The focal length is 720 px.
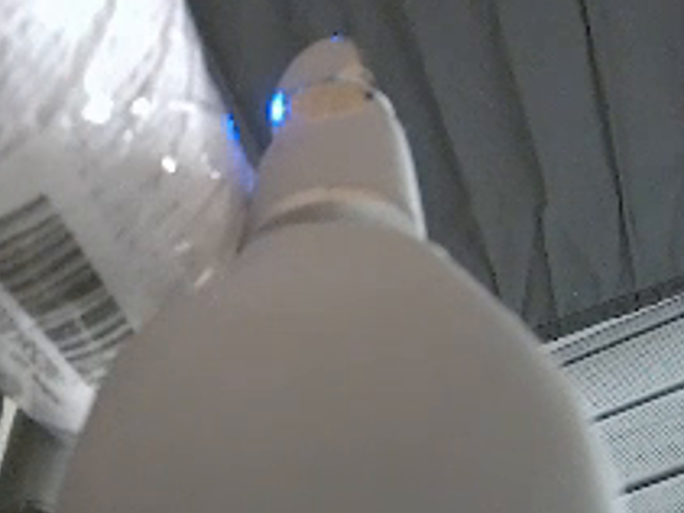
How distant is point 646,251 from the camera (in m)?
1.197

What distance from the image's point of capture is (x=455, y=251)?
1.122m

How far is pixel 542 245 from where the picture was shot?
115.2 cm

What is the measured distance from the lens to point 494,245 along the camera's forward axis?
3.715 feet

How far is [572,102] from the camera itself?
3.474 feet

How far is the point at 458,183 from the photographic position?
1069 millimetres

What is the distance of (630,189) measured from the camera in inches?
44.96
